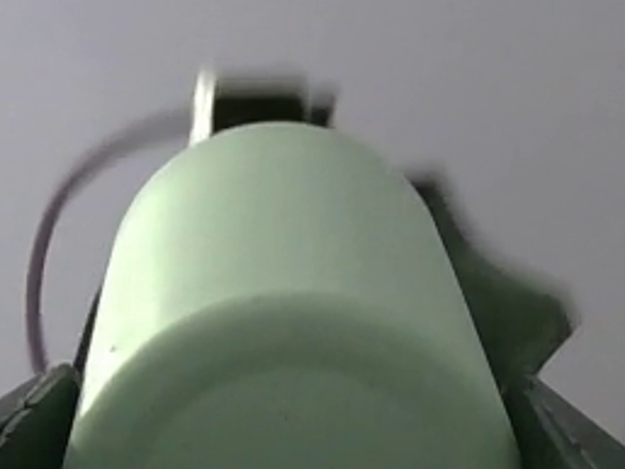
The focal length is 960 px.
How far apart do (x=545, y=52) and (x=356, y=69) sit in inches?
6.12

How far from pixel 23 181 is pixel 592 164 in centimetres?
47.2

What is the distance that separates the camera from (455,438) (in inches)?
4.64

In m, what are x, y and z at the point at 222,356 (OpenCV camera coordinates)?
(-0.011, 0.015, 0.116)

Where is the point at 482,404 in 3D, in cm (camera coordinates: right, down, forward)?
(2.1, 2.1, 11.9)

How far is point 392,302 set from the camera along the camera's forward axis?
0.120 m

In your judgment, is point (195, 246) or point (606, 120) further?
point (606, 120)

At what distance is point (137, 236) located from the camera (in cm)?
15.4

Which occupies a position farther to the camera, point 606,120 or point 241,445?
point 606,120

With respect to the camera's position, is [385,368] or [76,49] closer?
[385,368]

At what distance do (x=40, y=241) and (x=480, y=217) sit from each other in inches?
14.50

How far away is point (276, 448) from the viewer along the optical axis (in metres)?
0.120

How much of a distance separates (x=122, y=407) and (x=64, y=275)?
70.8cm

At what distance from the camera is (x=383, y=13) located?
0.767 metres

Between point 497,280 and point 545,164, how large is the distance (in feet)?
1.668

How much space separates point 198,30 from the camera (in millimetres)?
763

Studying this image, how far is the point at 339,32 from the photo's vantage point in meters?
0.769

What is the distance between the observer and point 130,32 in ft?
2.496

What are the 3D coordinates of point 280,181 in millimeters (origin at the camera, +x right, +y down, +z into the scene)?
(-5, -8, 151)

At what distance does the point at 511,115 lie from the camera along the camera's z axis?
791 millimetres

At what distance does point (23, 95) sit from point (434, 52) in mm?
331
